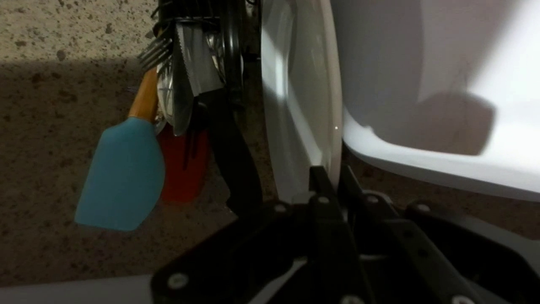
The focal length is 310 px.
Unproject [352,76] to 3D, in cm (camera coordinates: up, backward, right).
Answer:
(5.2, -21.4, 5.6)

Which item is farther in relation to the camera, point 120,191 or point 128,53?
point 128,53

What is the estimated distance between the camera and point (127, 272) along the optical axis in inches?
14.38

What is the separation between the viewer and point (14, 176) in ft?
1.191

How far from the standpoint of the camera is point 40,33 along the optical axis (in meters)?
0.377

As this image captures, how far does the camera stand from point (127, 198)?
0.824 ft

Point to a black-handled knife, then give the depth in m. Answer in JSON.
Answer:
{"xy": [233, 156], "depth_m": 0.253}

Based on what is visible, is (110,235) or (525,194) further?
(110,235)

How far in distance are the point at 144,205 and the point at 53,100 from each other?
0.220 meters

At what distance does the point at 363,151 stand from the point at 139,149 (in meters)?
0.187

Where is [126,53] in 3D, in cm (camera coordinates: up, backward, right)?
(12.2, -38.2, -17.9)

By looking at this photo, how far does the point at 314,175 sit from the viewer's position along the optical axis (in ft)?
0.511

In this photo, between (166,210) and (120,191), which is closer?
(120,191)

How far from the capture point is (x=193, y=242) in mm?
372

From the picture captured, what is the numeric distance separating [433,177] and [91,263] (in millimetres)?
376

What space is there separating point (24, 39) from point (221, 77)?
27.3cm

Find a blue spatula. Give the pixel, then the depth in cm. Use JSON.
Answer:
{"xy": [122, 173], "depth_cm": 25.4}

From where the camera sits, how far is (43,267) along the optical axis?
36.0 cm

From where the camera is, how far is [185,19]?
1.011 ft
